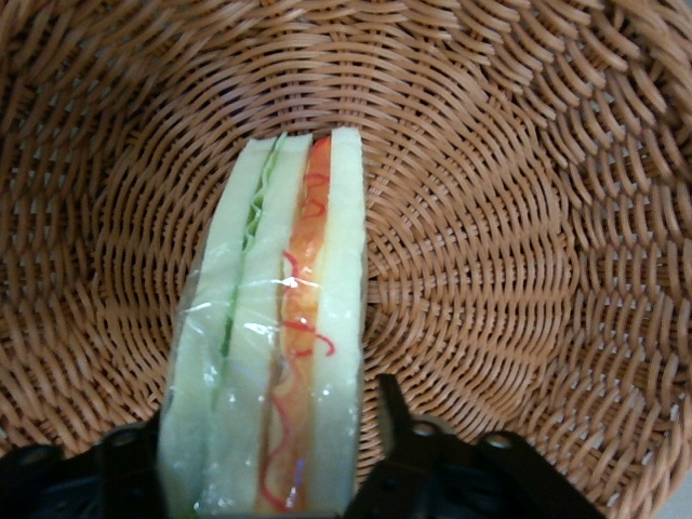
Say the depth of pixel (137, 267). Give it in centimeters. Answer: Approx. 19.5 centimeters
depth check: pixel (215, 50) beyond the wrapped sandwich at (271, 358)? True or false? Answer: True
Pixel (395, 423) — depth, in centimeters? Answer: Approx. 12.7 centimeters
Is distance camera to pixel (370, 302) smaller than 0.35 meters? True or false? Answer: True
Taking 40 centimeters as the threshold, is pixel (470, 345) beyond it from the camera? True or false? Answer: False
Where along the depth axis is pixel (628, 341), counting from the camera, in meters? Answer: Approx. 0.172 meters
